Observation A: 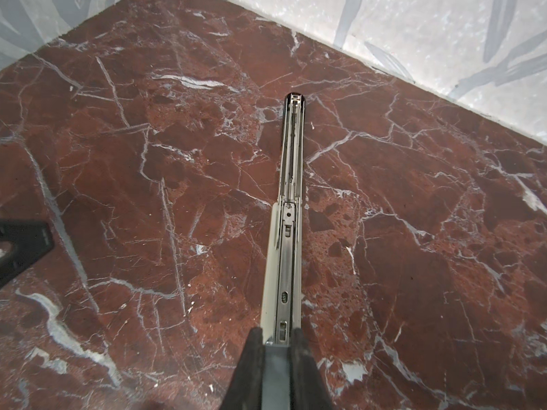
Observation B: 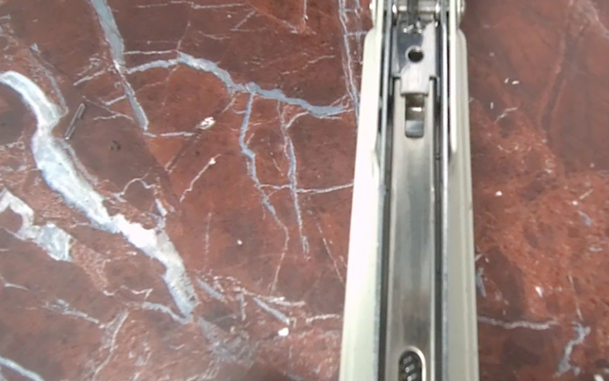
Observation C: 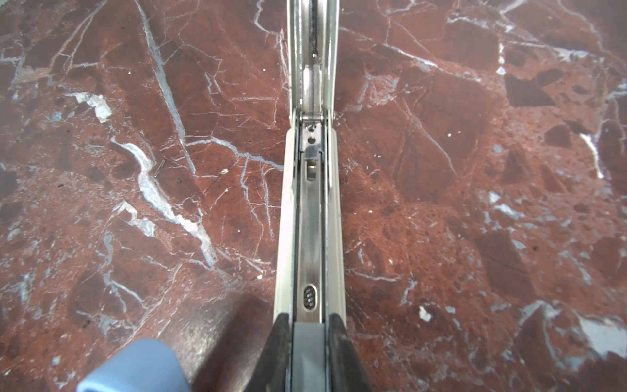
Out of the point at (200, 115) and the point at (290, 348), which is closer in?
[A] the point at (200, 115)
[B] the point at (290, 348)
B
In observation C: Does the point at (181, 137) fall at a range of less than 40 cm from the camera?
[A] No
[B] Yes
B
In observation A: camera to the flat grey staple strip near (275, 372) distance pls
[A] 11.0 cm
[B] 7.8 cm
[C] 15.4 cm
B
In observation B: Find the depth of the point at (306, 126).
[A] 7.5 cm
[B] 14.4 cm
B
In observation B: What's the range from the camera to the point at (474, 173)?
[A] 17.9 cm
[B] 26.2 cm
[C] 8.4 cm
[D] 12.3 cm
D
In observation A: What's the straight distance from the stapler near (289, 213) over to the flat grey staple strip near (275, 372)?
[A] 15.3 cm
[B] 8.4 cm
A
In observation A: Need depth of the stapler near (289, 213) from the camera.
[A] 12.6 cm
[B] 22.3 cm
B
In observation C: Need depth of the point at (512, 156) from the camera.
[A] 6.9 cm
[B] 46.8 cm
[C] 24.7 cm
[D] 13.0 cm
D
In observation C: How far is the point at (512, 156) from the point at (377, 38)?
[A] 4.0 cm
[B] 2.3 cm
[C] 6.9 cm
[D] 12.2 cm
D
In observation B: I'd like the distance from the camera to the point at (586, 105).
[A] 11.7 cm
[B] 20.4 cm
A
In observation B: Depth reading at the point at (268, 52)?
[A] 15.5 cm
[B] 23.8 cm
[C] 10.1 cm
A
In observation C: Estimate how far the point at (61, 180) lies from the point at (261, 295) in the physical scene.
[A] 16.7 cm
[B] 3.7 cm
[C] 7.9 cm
A
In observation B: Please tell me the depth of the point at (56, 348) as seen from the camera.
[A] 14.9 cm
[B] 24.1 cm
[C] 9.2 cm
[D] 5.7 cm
A
